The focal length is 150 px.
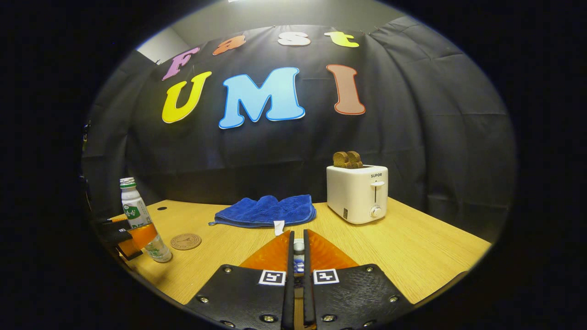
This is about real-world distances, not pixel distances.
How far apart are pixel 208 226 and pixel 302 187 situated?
0.372 meters

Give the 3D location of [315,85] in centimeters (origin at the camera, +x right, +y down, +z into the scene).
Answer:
(8.9, -40.8, 53.1)

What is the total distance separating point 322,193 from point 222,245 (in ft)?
1.384

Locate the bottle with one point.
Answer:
(135,206)

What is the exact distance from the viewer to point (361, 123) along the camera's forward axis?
0.551 metres

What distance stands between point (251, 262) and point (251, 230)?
0.941 ft

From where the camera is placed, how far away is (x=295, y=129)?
1.760 feet

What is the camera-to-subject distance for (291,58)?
0.524 metres

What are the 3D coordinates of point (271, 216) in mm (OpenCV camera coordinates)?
(-64, 148, 376)

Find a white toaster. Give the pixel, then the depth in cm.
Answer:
(357, 194), 31.2 cm

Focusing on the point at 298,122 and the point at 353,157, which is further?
the point at 298,122

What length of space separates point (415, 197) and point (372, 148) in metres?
0.311

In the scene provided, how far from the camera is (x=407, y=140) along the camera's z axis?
1.588ft

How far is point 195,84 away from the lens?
487 millimetres

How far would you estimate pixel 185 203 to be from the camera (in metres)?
0.541

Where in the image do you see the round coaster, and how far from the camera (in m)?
[185,241], 0.233 m

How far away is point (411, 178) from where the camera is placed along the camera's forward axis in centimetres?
46.4

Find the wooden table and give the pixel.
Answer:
(412, 256)

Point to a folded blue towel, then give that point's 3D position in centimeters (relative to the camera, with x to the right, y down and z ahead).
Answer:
[268,211], at (-7.8, 13.8, 39.7)

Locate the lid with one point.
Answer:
[298,256]

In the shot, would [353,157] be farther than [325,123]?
No

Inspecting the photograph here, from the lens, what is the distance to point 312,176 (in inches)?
21.91
